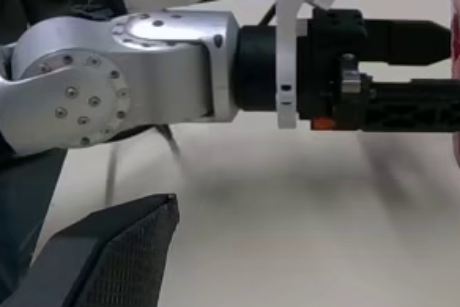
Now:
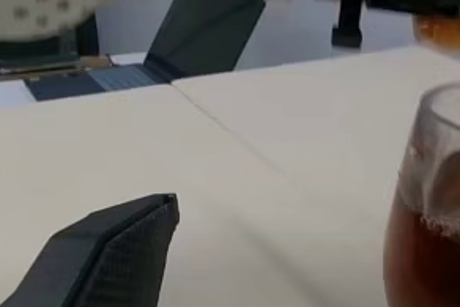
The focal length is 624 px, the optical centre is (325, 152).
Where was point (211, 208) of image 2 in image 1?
out of view
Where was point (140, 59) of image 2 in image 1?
out of view
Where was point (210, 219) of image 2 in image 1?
out of view
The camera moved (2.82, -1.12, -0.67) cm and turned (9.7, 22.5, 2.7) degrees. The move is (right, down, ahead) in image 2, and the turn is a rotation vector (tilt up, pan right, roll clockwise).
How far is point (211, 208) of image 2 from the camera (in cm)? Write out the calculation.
Match in image 1: out of view, so can't triangulate
Depth ~ 46.9 cm
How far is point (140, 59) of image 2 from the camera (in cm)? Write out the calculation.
Match in image 1: out of view, so can't triangulate
Depth ~ 102.6 cm
